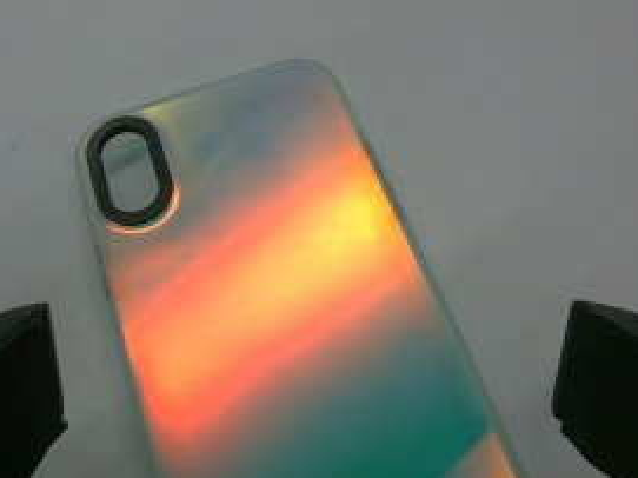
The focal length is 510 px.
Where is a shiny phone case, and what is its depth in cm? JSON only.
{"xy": [286, 342], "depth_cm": 12.8}
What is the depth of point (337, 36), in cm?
16.2
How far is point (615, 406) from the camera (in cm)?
7.4
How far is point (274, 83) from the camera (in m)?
0.155
